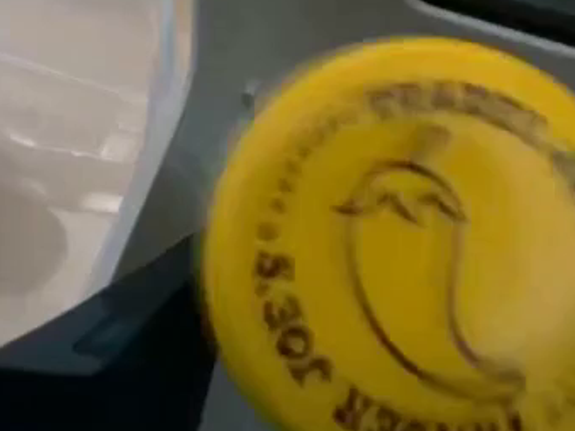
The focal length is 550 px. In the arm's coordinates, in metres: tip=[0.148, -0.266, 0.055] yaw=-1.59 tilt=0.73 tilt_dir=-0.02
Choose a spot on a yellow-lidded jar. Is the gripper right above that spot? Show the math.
Yellow-lidded jar: at (435, 284)
Where the gripper would land: (362, 245)
Gap right in the image ≈ 0.003 m
Gap up in the image ≈ -0.013 m
Image right, in the arm's axes = (cos(yaw), sin(yaw)) = (cos(-1.59), sin(-1.59)) = (-0.019, -1.000)
Image up, in the arm's axes = (-sin(yaw), cos(yaw)) = (1.000, -0.019)
Move = gap right * image right + gap up * image up = 0.003 * (-0.019, -1.000) + (-0.013) * (1.000, -0.019) = (-0.013, -0.003) m
Goal = tip + move = (0.148, -0.266) + (-0.013, -0.003) = (0.135, -0.269) m
Length of the move = sqrt((-0.013)^2 + (-0.003)^2) = 0.013 m
Lined up (within 0.02 m)? 0.013 < 0.02, so yes
